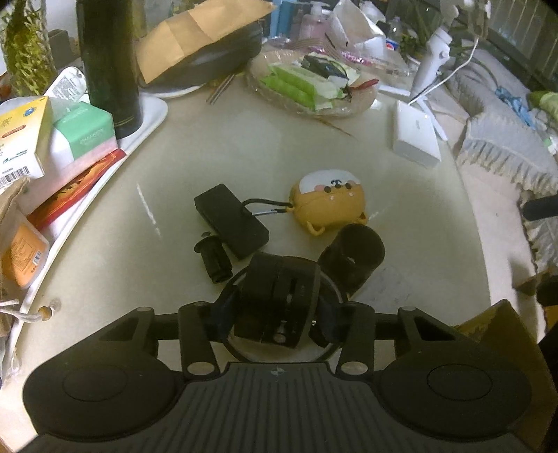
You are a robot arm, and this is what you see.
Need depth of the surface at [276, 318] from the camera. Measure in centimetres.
12.4 centimetres
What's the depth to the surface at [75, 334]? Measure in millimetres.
147 millimetres
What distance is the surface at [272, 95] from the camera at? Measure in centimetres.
34.3 centimetres
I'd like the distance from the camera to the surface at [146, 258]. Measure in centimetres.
19.5 centimetres
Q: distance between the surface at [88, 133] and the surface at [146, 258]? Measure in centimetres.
14.6 centimetres
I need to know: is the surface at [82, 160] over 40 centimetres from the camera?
no
